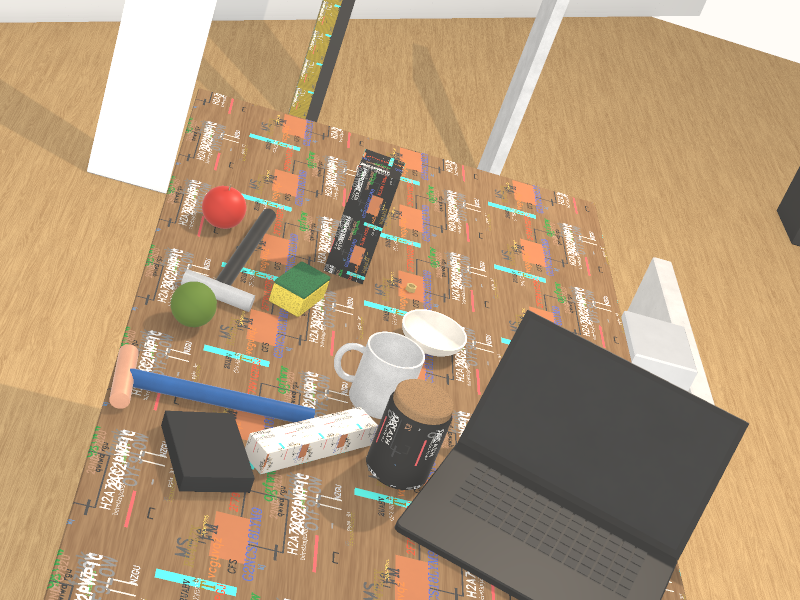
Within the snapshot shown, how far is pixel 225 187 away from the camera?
2.332 m

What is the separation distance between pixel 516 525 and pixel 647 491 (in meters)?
0.202

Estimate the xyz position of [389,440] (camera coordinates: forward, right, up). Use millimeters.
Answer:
(1899, -14, -186)

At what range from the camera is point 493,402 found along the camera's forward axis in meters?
2.047

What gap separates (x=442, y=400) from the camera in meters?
1.907

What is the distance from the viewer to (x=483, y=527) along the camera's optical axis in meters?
1.906

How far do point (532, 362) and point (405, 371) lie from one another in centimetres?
18.4

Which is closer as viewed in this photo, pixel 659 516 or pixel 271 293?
pixel 659 516

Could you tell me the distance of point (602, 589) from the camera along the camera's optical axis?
6.157 feet

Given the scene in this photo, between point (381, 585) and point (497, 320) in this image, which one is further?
point (497, 320)

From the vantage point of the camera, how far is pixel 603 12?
6306 millimetres

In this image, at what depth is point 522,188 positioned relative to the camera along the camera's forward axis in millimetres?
2834

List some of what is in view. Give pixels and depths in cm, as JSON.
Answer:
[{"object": "box", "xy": [310, 440], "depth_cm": 190.2}, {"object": "mug", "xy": [380, 369], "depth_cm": 201.3}]

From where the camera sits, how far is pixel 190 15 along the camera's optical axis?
361.4cm

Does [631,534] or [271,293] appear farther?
[271,293]

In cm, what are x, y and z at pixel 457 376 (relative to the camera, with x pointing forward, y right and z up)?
(220.8, 8.8, -11.8)

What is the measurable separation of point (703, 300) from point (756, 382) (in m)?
0.400

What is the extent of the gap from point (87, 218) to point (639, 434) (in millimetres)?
2046
